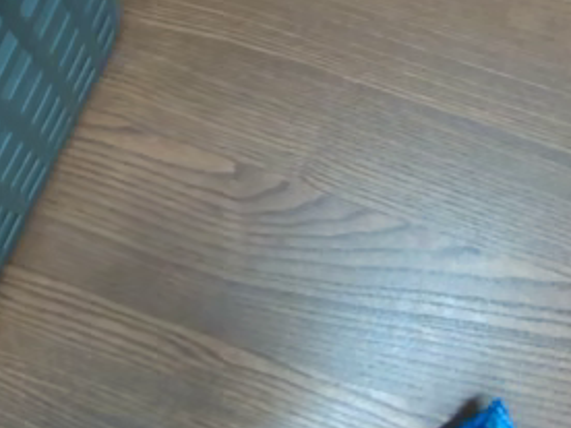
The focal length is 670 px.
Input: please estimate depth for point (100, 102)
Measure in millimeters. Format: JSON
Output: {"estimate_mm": 495}
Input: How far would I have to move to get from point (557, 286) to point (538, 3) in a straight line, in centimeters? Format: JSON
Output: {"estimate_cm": 22.1}
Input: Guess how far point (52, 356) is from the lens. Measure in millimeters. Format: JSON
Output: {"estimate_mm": 463}
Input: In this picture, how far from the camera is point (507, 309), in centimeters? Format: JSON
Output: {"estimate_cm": 47.7}
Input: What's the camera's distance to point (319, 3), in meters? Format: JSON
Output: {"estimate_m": 0.513}
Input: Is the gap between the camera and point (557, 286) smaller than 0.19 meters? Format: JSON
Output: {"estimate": false}
